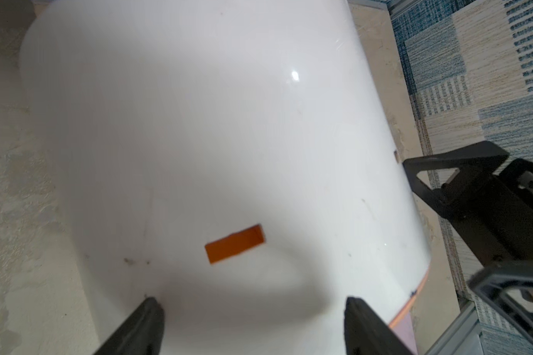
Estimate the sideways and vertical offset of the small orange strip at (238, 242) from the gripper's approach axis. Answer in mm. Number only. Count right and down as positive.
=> -8, -23
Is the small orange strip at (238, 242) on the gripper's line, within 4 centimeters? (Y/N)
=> Y
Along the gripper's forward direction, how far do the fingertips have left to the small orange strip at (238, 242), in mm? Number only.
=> 9
